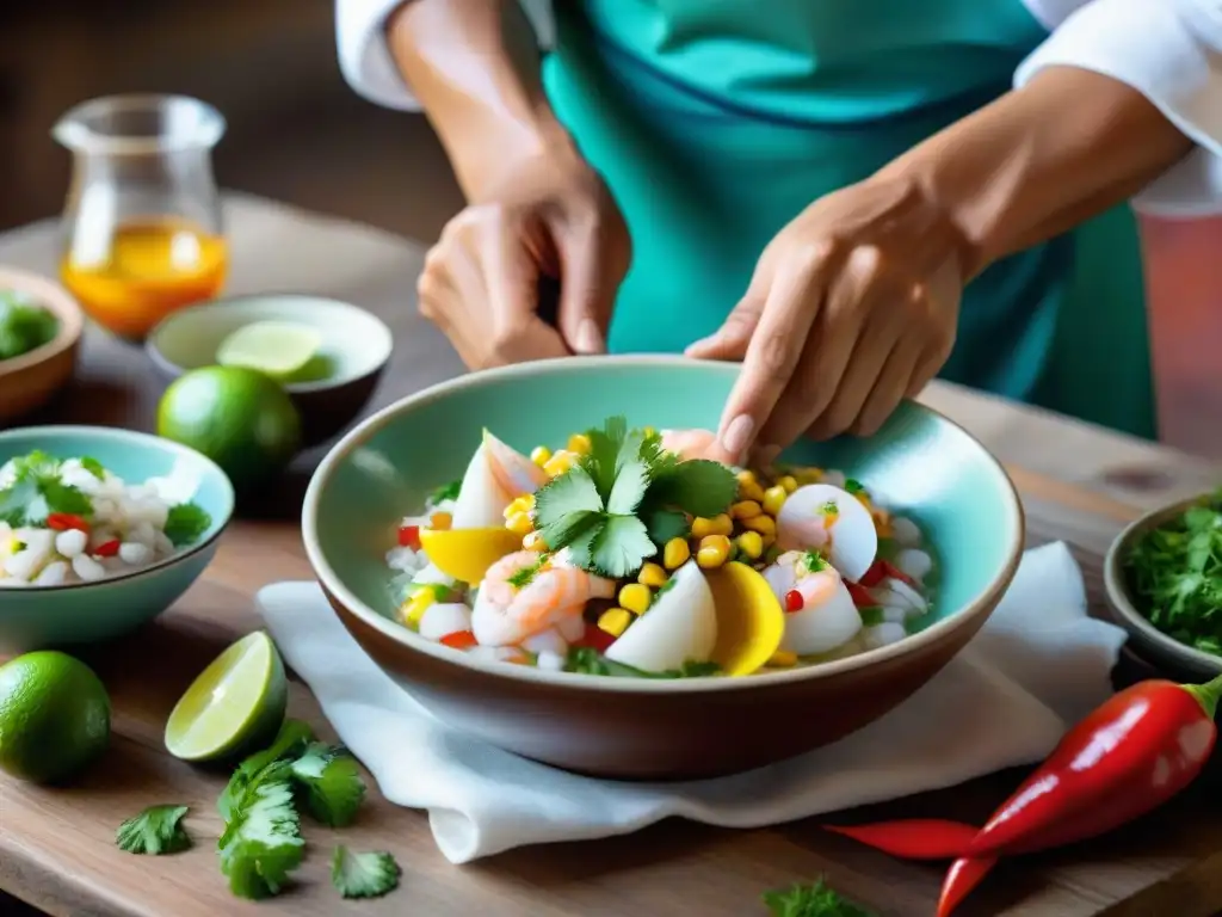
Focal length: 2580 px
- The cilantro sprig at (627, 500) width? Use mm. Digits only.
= 75
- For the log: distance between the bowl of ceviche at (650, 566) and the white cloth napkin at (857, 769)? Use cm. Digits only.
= 10.6
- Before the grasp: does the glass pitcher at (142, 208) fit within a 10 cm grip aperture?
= Yes.
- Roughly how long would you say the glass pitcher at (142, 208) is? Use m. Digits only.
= 0.127
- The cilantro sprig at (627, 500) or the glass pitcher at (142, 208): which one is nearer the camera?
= cilantro sprig
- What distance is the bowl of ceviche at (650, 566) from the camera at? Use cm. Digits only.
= 93.4
